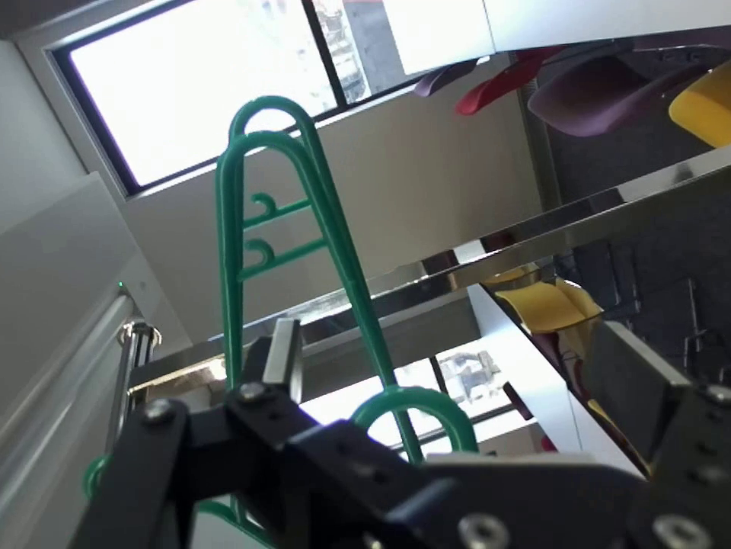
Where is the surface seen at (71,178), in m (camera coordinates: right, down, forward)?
(-1.621, -0.527, 2.787)

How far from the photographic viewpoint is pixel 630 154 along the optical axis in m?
2.57

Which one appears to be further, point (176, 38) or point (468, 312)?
point (468, 312)

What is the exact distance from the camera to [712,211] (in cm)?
215.2

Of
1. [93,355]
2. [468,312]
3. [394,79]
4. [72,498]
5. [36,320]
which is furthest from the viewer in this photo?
[468,312]

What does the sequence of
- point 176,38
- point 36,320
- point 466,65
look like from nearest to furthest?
point 36,320 → point 466,65 → point 176,38

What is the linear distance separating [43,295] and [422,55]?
1908 mm

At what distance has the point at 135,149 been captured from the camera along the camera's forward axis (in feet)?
10.73

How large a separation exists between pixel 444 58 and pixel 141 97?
2014 millimetres

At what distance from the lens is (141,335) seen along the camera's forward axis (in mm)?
457

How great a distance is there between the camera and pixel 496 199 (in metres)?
3.58

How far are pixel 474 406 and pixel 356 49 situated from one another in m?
2.88

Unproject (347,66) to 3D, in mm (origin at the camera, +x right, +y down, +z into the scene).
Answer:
(-118, -1338, 3356)

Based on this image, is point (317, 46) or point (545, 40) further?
point (317, 46)

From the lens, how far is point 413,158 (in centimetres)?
341.0

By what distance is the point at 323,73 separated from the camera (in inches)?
130.81

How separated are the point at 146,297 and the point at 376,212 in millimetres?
1649

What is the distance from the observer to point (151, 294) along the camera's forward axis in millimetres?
2393

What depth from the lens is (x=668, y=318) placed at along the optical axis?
271.5 cm

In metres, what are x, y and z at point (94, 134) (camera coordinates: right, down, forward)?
(-1.675, -0.863, 3.131)

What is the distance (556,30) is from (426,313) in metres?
2.70

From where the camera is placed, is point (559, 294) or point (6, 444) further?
point (559, 294)

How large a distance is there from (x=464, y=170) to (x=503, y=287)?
3.009ft
